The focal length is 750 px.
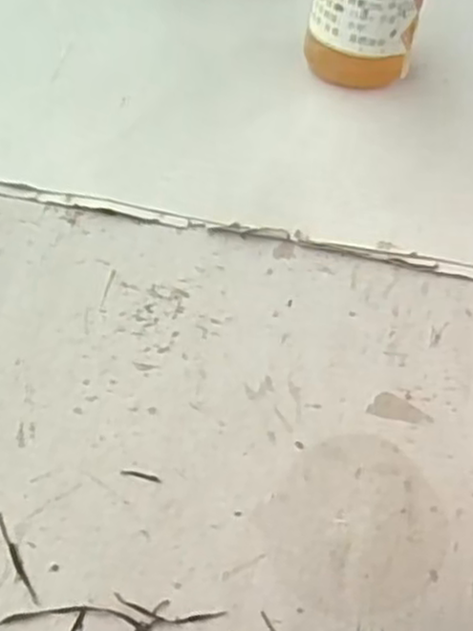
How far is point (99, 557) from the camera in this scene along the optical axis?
0.887ft

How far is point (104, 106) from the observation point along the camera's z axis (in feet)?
1.422

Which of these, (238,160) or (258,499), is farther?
(238,160)

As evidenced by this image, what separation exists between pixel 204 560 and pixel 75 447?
6.8 centimetres

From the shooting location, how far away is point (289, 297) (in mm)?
352

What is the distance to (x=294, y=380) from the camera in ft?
1.066

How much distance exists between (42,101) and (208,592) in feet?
0.973

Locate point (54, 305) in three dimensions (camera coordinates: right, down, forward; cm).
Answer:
(-8.2, -0.4, 33.8)

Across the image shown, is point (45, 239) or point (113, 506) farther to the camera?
point (45, 239)

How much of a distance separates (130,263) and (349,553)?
6.60 inches

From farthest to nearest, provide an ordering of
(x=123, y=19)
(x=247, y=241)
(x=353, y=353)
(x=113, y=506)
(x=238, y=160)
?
(x=123, y=19) → (x=238, y=160) → (x=247, y=241) → (x=353, y=353) → (x=113, y=506)

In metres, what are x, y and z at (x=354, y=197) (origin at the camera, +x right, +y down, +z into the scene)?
(0.063, -0.063, 0.398)

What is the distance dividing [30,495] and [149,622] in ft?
0.217

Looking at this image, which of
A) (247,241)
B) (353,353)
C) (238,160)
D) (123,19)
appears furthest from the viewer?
(123,19)

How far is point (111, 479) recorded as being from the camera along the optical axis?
11.36 inches

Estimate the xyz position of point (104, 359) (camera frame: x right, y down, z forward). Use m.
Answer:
(-0.057, 0.019, 0.324)

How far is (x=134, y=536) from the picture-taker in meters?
0.275

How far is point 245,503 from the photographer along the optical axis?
0.287m

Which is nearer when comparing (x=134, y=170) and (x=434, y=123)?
(x=134, y=170)

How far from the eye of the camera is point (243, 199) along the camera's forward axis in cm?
39.0

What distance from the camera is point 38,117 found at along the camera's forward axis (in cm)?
42.1

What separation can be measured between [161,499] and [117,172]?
184 millimetres

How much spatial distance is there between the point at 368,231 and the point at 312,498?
0.493 ft
